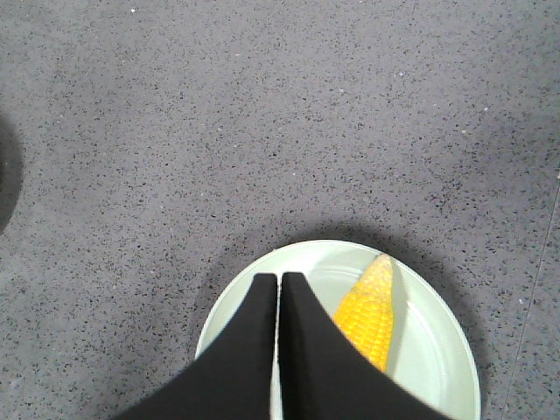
Query: What is the distance between pixel (176, 288) and pixel (276, 23), measured point to point?
A: 1.162 metres
B: 0.559 metres
C: 0.129 metres
D: 0.269 metres
Result: D
Query: How distant is pixel (118, 26) from pixel (286, 25)?
A: 0.187 metres
B: 0.321 metres
Result: A
Query: What's the depth to pixel (476, 242)?
A: 0.331 metres
B: 1.049 metres
C: 0.589 metres
D: 0.186 metres
Result: A
Query: Let me know the depth of pixel (276, 23).
A: 0.426 metres
B: 0.204 metres
C: 0.098 metres
Result: A
